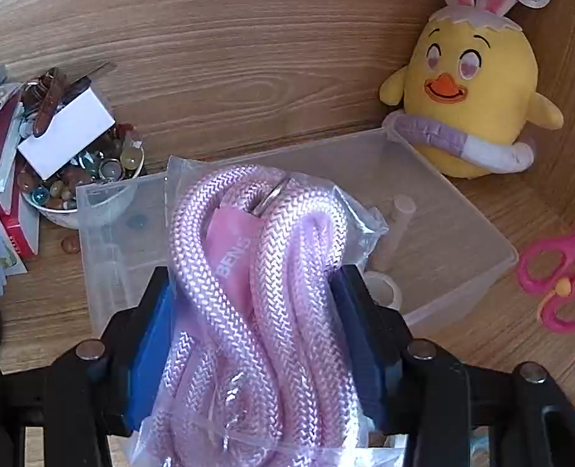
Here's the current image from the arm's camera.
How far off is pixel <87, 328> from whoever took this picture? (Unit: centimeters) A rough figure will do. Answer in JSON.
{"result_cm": 24}

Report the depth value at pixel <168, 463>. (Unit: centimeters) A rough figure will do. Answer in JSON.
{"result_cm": 10}

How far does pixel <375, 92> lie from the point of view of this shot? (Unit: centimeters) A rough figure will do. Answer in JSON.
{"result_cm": 43}

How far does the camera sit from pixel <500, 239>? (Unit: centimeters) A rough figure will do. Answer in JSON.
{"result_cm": 24}

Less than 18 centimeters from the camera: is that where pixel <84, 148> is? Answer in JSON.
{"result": false}

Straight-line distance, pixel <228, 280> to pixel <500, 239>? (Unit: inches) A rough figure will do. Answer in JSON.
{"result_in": 8}

